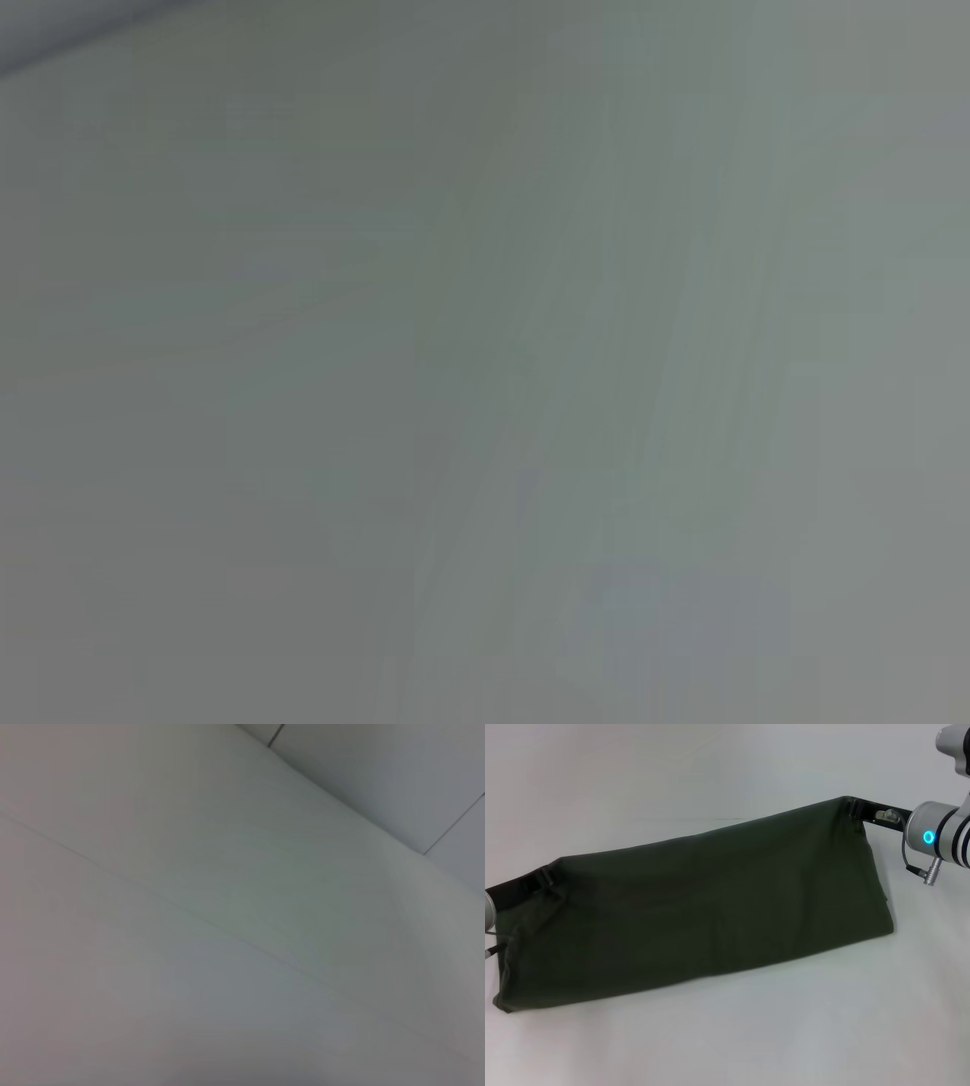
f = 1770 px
1. From where this photo was taken, how far away is the point at (294, 601)?
Depth: 471 mm.
2. Depth estimate for the point at (706, 115), please.
Approximately 581 mm.
3. Depth check: which is nearer the camera, the point at (321, 655) or the point at (263, 183)?
The point at (321, 655) is nearer.
4. How far into the scene is the point at (929, 406), counting from the camera?
Looks like 425 mm.
5. Okay, the point at (512, 341) versus the point at (84, 115): which one's closer to the camera?
The point at (512, 341), by the look of it.
